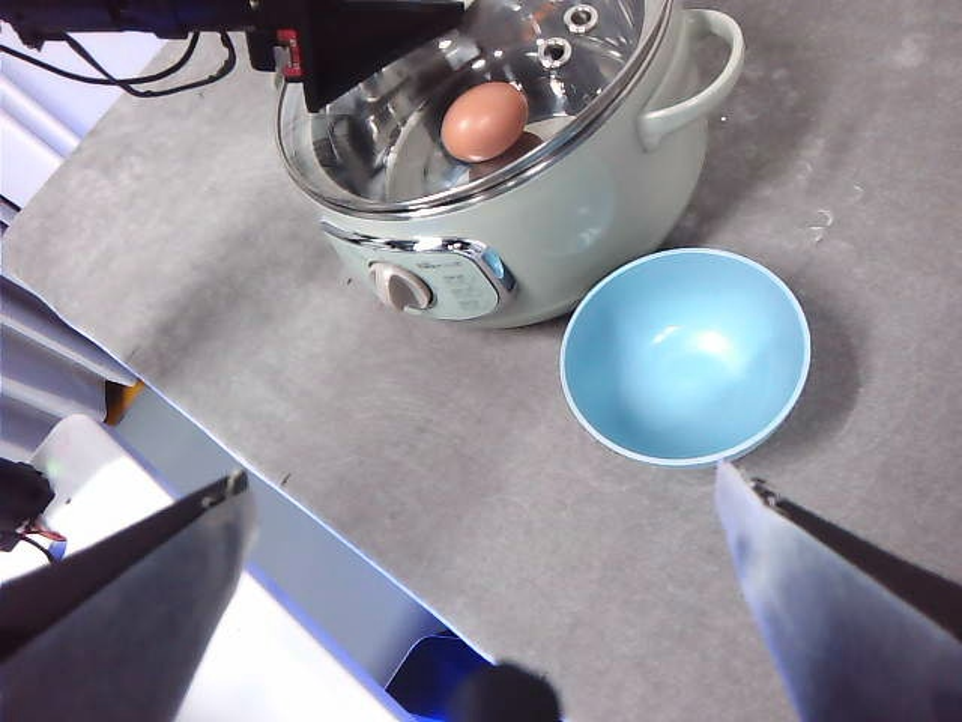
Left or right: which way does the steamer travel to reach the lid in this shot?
Left
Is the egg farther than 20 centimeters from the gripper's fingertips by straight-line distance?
Yep
